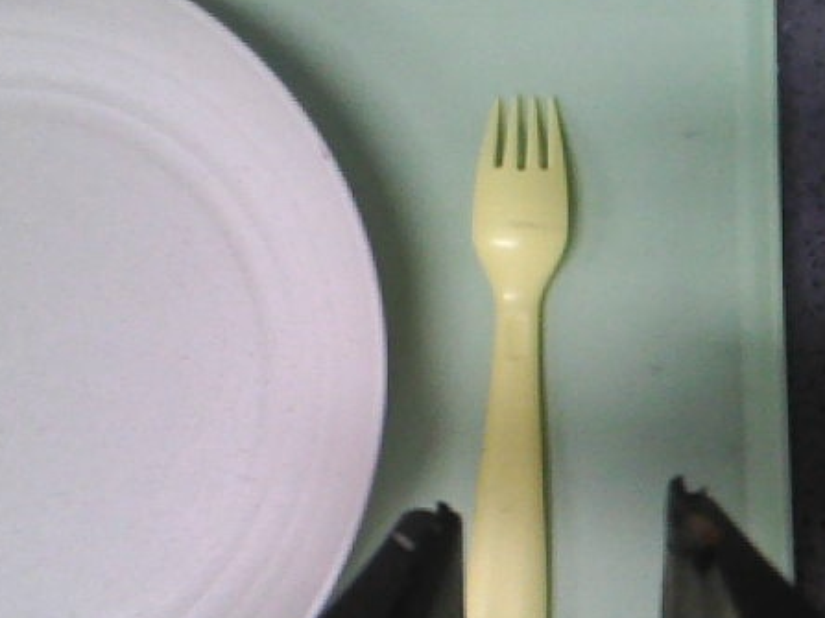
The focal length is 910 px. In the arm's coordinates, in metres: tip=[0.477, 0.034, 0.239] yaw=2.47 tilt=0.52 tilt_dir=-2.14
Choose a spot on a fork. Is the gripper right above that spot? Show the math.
Fork: pixel (521, 183)
Where the gripper would land: (590, 520)
Offset right in the picture ≈ -0.015 m
Offset up in the picture ≈ 0.089 m
Picture right, in the arm's axes = (cos(yaw), sin(yaw)) = (cos(2.47), sin(2.47)) = (-0.783, 0.622)
Picture up, in the arm's axes = (-sin(yaw), cos(yaw)) = (-0.622, -0.783)
Move = offset right × picture right + offset up × picture up = -0.015 × (-0.783, 0.622) + 0.089 × (-0.622, -0.783) = (-0.044, -0.079) m
New position = tip + move = (0.477, 0.034) + (-0.044, -0.079) = (0.433, -0.045) m
Length of the move = √((-0.044)² + (-0.079)²) = 0.090 m
Lined up (within 0.02 m)? 0.090 ≥ 0.02, so no
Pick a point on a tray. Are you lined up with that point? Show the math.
Tray: pixel (406, 13)
Where the gripper would land: (590, 520)
Offset right in the picture ≈ -0.046 m
Offset up in the picture ≈ 0.140 m
Picture right, in the arm's axes = (cos(yaw), sin(yaw)) = (cos(2.47), sin(2.47)) = (-0.783, 0.622)
Picture up, in the arm's axes = (-sin(yaw), cos(yaw)) = (-0.622, -0.783)
Move = offset right × picture right + offset up × picture up = -0.046 × (-0.783, 0.622) + 0.140 × (-0.622, -0.783) = (-0.051, -0.138) m
New position = tip + move = (0.477, 0.034) + (-0.051, -0.138) = (0.426, -0.104) m
Length of the move = √((-0.051)² + (-0.138)²) = 0.147 m
Lined up (within 0.02 m)? 0.147 ≥ 0.02, so no
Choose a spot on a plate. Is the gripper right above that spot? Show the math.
Plate: pixel (172, 325)
Where the gripper would land: (590, 520)
Offset right in the picture ≈ -0.109 m
Offset up in the picture ≈ 0.054 m
Picture right, in the arm's axes = (cos(yaw), sin(yaw)) = (cos(2.47), sin(2.47)) = (-0.783, 0.622)
Picture up, in the arm's axes = (-sin(yaw), cos(yaw)) = (-0.622, -0.783)
Move = offset right × picture right + offset up × picture up = -0.109 × (-0.783, 0.622) + 0.054 × (-0.622, -0.783) = (0.052, -0.110) m
New position = tip + move = (0.477, 0.034) + (0.052, -0.110) = (0.529, -0.076) m
Length of the move = √(0.052² + (-0.110)²) = 0.122 m
Lined up (within 0.02 m)? 0.122 ≥ 0.02, so no
